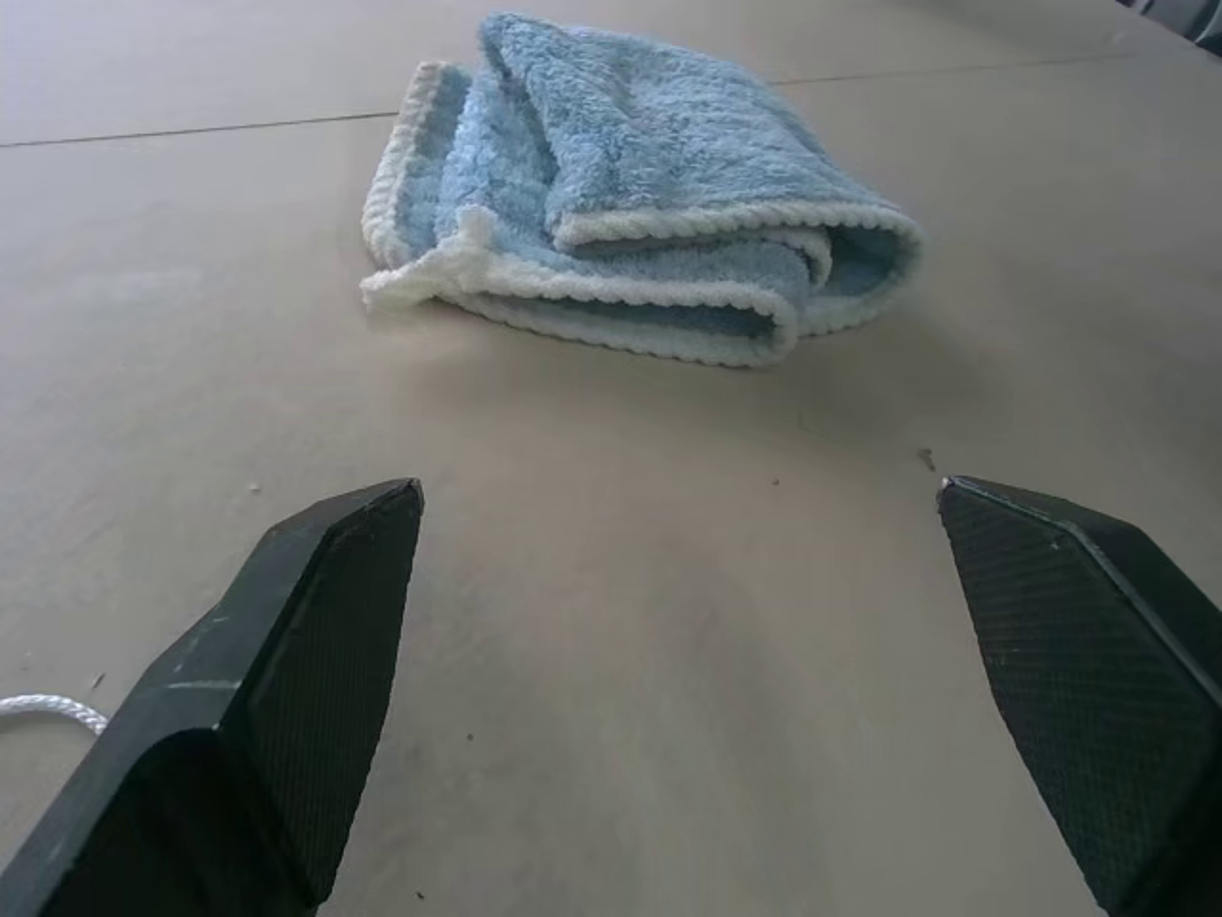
Depth to the light blue towel, please. No need to be exact. approximately 8 in
Judging by the image, how wide do you think the light blue towel is? No need to be exact. approximately 7 in
